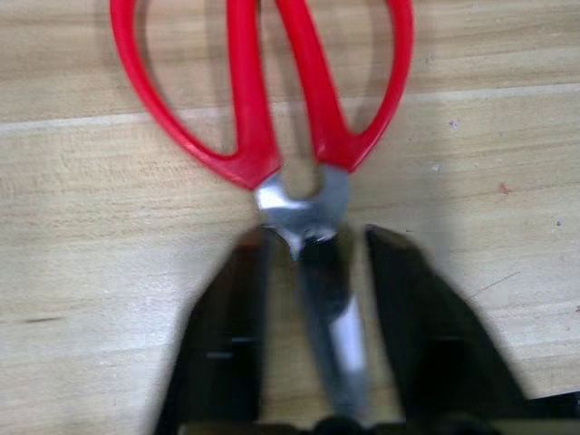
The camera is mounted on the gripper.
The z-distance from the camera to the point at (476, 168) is 4.7 inches.
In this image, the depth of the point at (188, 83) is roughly 4.4 inches.
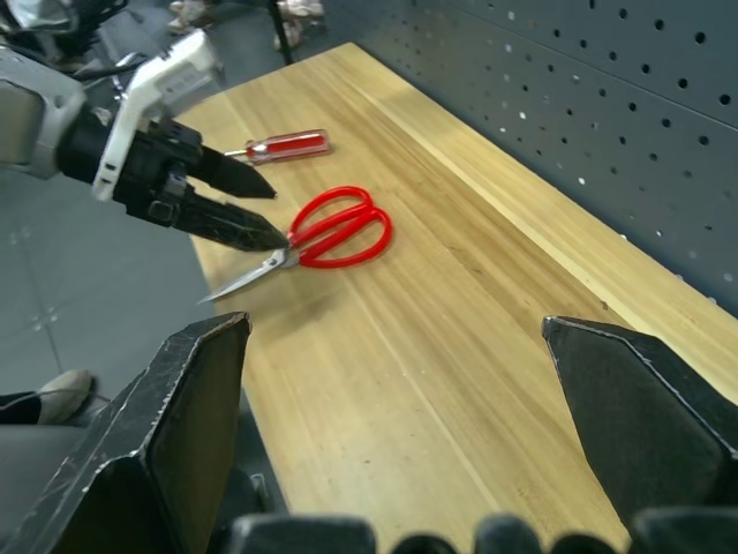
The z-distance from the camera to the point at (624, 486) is 3.0 inches.
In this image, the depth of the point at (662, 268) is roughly 12.5 inches.
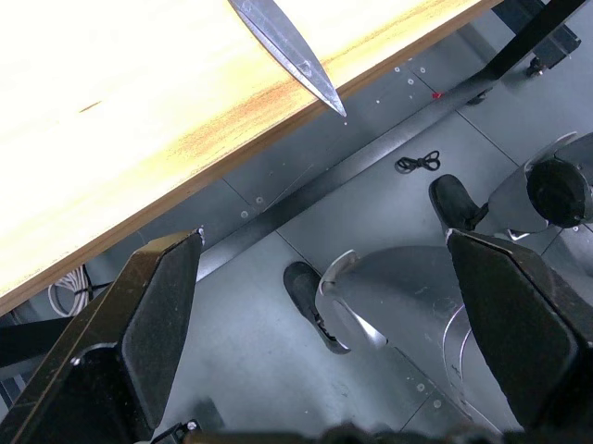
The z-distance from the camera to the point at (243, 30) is 6.8 inches.
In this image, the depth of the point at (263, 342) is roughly 28.9 inches.
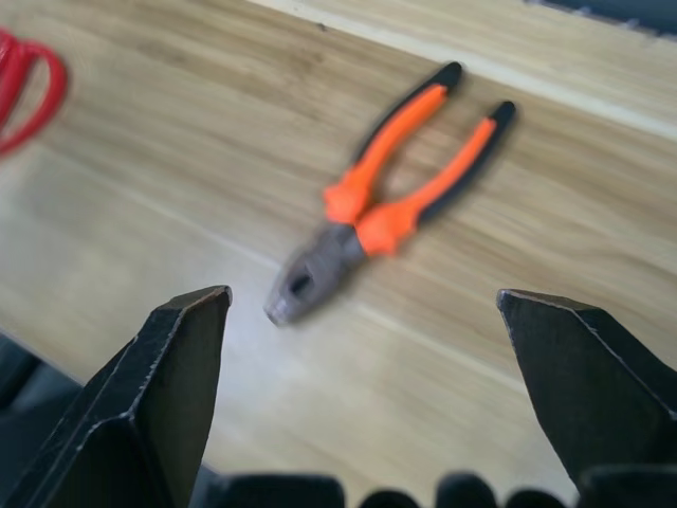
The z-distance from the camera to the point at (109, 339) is 8.3 inches.
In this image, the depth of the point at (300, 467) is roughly 7.3 inches.
